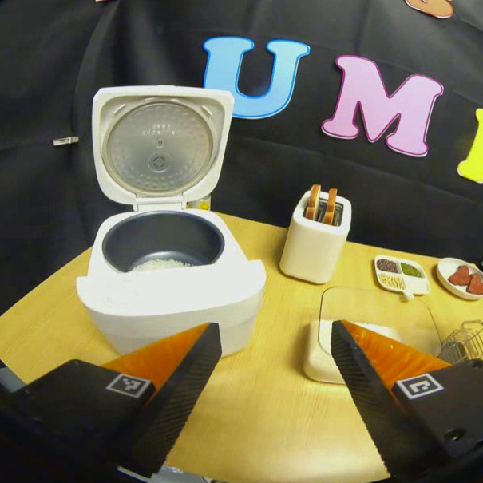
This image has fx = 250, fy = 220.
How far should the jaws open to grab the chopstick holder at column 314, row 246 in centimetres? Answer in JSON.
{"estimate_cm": 12.0}

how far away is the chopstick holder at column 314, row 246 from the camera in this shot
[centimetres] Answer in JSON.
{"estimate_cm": 50.1}

